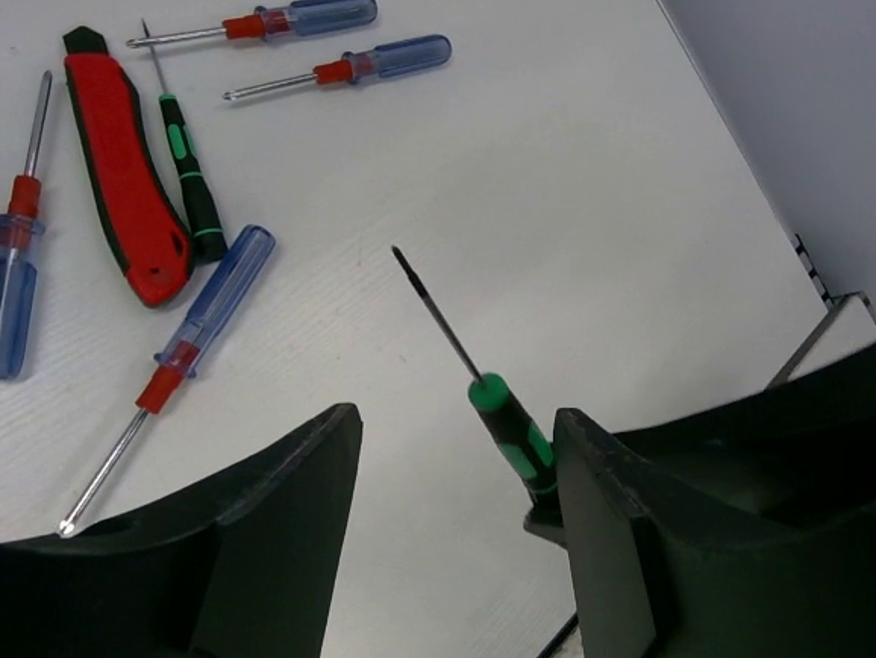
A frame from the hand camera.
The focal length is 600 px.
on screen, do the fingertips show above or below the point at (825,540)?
Above
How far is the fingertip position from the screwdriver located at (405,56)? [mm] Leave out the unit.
331
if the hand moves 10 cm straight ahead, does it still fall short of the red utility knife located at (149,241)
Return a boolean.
True
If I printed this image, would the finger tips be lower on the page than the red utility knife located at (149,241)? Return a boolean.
True
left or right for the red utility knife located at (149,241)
left
